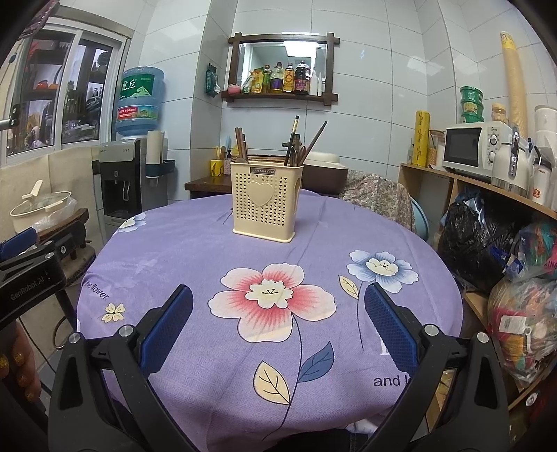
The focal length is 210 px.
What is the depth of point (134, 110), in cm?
78.4
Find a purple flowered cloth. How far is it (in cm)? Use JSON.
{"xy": [279, 350], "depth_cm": 19.4}
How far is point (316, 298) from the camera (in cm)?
27.9
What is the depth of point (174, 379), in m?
0.142
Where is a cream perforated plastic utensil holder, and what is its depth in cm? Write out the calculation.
Location: (265, 190)
Endpoints: (232, 197), (296, 204)
Apparent size = √((296 − 232)² + (204 − 197)²) = 64 px
Physical size ≈ 13.6 cm
Depth = focal length × physical size / apparent size = 210 × 13.6 / 64 = 44.6 cm
